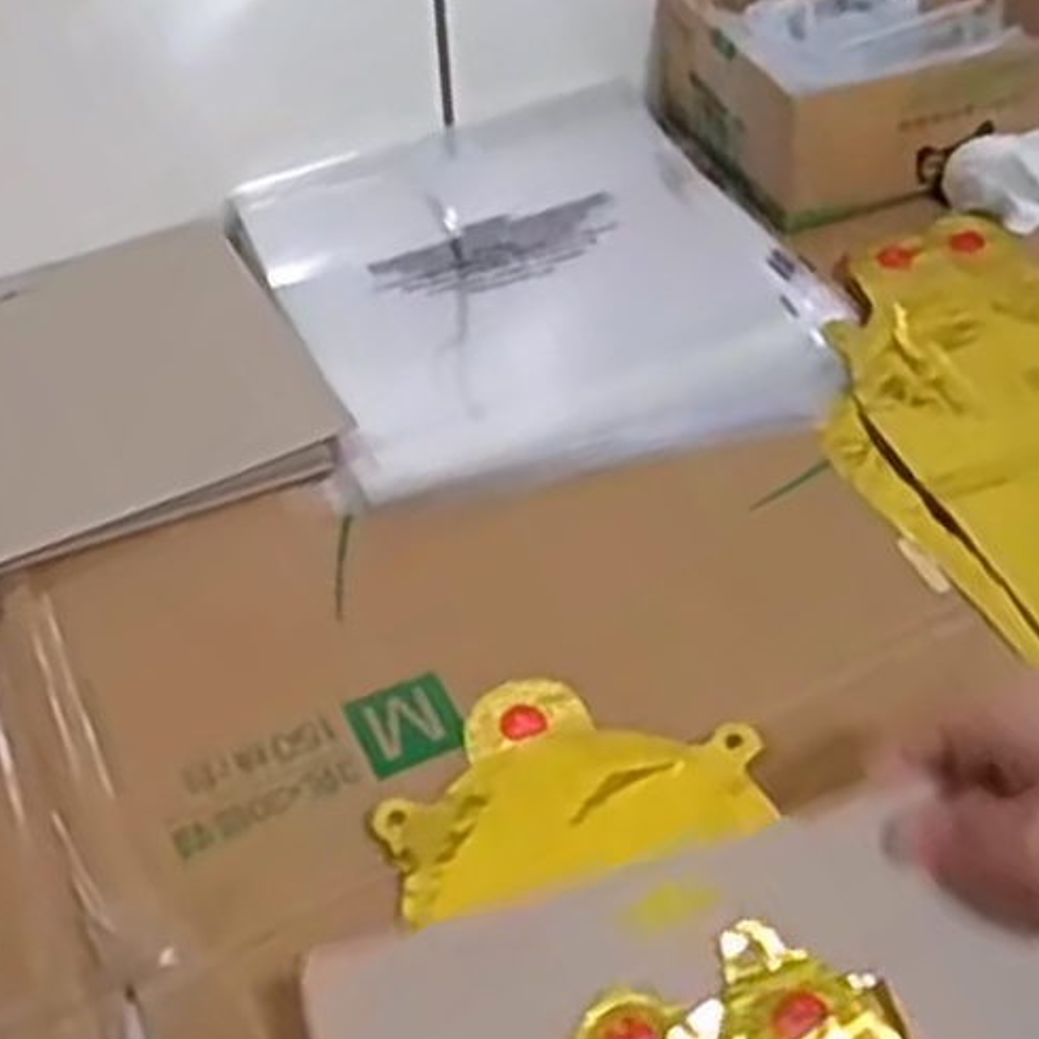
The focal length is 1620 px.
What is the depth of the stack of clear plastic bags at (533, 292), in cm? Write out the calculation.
Edges: (341, 439), (840, 300)
Physical span ≈ 22.4 cm
Apparent span = √((840 - 341)² + (439 - 300)²) = 518 px
Depth = focal length × physical span / apparent span = 1620 × 22.4 / 518 = 70.1 cm
